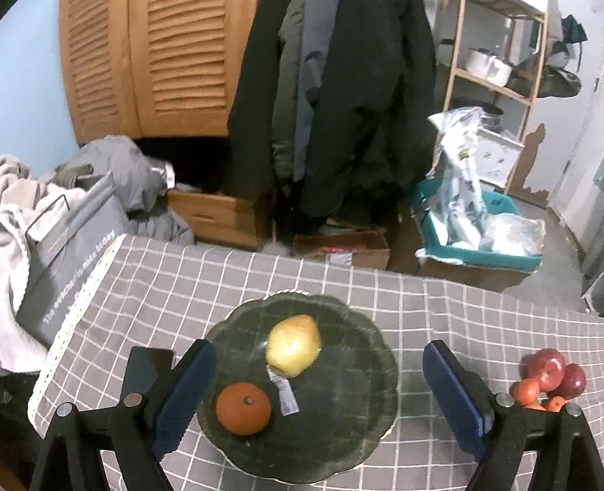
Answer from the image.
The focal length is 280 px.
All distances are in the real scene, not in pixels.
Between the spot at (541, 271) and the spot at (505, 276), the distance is thirty-one inches.
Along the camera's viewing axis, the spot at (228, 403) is ten inches out.
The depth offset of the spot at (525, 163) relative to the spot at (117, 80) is twenty-nine inches.
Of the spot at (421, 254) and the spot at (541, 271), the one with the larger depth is the spot at (541, 271).
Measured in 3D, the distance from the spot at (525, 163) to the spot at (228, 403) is seventy-eight inches.
